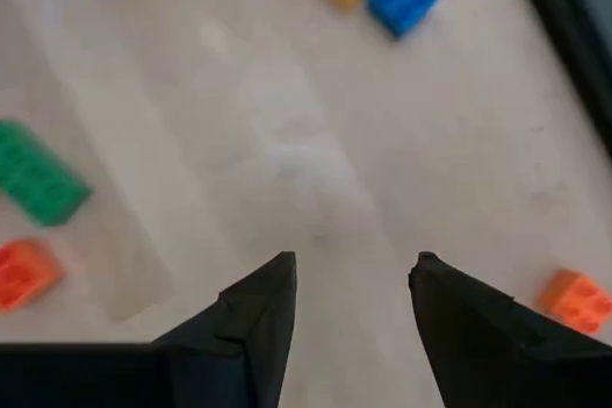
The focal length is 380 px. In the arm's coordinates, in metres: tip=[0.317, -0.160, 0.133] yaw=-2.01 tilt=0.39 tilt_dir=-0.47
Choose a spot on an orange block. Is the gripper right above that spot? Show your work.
Orange block: at (574, 299)
Going straight down, the gripper lands at: (333, 235)
Offset right in the image ≈ 0.152 m
Offset up in the image ≈ -0.039 m
Image right, in the arm's axes = (cos(yaw), sin(yaw)) = (cos(-2.01), sin(-2.01)) = (-0.425, -0.905)
Image up, in the arm's axes = (-sin(yaw), cos(yaw)) = (0.905, -0.425)
Move = offset right * image right + offset up * image up = 0.152 * (-0.425, -0.905) + (-0.039) * (0.905, -0.425) = (-0.100, -0.121) m
New position = tip + move = (0.317, -0.160) + (-0.100, -0.121) = (0.217, -0.281) m
Distance to move = sqrt((-0.100)^2 + (-0.121)^2) = 0.157 m
Lined up (within 0.02 m)? 0.157 >= 0.02, so no
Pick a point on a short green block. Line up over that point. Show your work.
Short green block: at (7, 156)
Going straight down, the gripper lands at: (333, 235)
Offset right in the image ≈ -0.195 m
Offset up in the image ≈ 0.048 m
Image right, in the arm's axes = (cos(yaw), sin(yaw)) = (cos(-2.01), sin(-2.01)) = (-0.425, -0.905)
Image up, in the arm's axes = (-sin(yaw), cos(yaw)) = (0.905, -0.425)
Move = offset right * image right + offset up * image up = -0.195 * (-0.425, -0.905) + 0.048 * (0.905, -0.425) = (0.126, 0.156) m
New position = tip + move = (0.317, -0.160) + (0.126, 0.156) = (0.443, -0.004) m
Distance to move = sqrt(0.126^2 + 0.156^2) = 0.201 m
Already lined up (within 0.02 m)? 0.201 >= 0.02, so no
